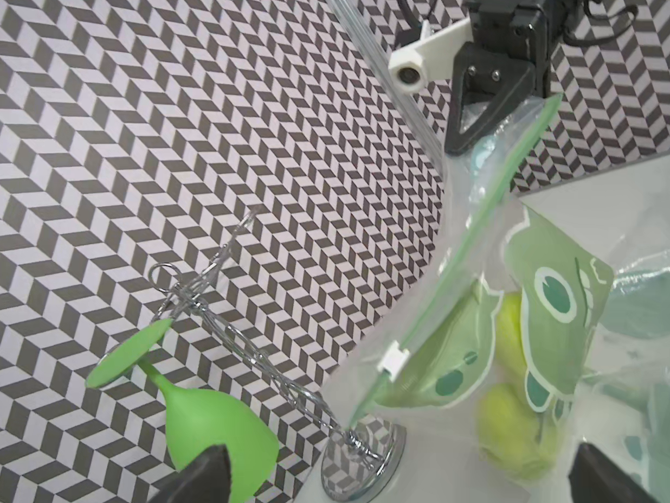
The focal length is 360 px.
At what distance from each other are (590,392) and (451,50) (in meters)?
0.33

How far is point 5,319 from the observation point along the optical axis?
0.45m

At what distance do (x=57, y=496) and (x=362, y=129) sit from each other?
27.53 inches

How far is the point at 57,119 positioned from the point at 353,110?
0.48 m

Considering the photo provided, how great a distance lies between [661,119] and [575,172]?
159mm

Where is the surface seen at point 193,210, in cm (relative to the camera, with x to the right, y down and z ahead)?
(-21.0, -5.8, 56.9)

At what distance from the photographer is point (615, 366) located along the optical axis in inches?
13.73

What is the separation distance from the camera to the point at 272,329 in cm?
63.0

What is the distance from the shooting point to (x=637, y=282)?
1.274 feet

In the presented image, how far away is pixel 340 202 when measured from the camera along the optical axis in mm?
717

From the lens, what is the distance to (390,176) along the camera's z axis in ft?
2.61

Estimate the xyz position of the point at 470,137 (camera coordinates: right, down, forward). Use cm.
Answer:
(9.8, -7.7, 25.0)

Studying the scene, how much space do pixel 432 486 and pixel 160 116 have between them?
576 mm

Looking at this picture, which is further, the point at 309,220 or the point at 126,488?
the point at 309,220

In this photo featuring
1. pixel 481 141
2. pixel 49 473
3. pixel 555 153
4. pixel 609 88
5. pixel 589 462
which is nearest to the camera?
pixel 589 462

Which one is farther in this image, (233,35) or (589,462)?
(233,35)

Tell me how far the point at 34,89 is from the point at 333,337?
53.8cm

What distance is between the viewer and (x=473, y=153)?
24.4 cm

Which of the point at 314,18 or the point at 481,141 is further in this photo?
the point at 314,18

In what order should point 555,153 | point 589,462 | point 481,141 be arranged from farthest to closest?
point 555,153, point 481,141, point 589,462

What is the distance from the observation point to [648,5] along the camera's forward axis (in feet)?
1.57

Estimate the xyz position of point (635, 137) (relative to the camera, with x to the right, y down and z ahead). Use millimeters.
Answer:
(534, -190, 593)

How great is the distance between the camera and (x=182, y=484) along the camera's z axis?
80mm
